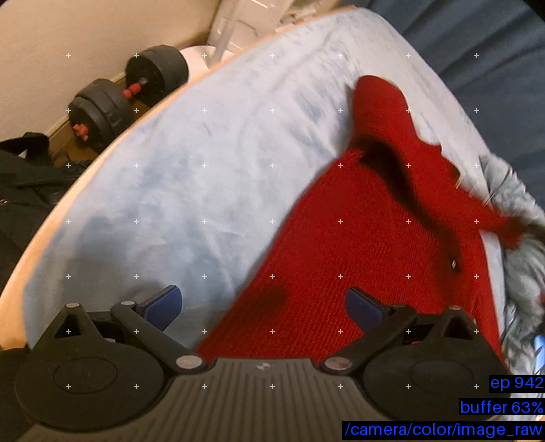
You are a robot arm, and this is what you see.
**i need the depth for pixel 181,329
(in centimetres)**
~16.9 cm.

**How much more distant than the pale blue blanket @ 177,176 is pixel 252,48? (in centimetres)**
~10.9 cm.

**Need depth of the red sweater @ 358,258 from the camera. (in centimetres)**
~25.3 cm.

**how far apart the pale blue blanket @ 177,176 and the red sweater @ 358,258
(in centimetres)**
~19.5 cm.

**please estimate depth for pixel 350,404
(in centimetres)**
~4.5 cm.

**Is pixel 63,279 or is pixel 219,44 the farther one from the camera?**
Pixel 219,44.

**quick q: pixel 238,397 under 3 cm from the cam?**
No.

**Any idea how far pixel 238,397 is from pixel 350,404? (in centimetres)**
~2.6 cm.

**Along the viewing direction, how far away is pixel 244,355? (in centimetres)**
~16.9 cm.

